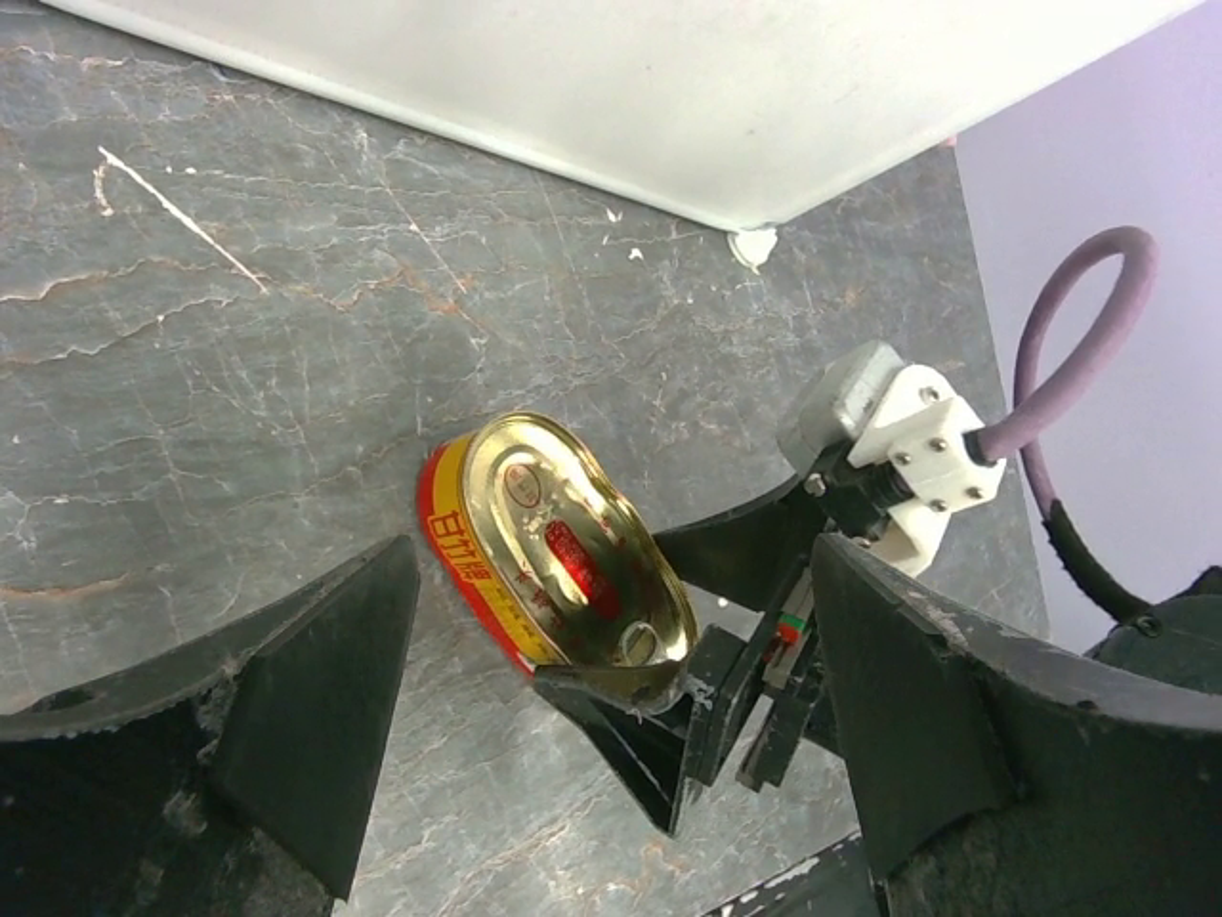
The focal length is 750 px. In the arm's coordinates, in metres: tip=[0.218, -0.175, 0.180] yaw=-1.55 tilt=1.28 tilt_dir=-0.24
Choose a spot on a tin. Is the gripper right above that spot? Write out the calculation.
Tin: pixel (556, 562)
Spot straight below the gripper: (311, 617)
Error right in the picture ≈ 0.081 m
Error up in the picture ≈ 0.023 m
Picture right, in the arm's axes = (cos(yaw), sin(yaw)) = (cos(-1.55), sin(-1.55)) = (0.021, -1.000)
Picture up, in the arm's axes = (-sin(yaw), cos(yaw)) = (1.000, 0.021)
Move = error right × picture right + error up × picture up = 0.081 × (0.021, -1.000) + 0.023 × (1.000, 0.021) = (0.025, -0.081) m
Target = tip + move = (0.218, -0.175) + (0.025, -0.081) = (0.243, -0.256) m
Distance to move = √(0.025² + (-0.081)²) = 0.085 m
Lined up (within 0.02 m)? 0.085 ≥ 0.02, so no
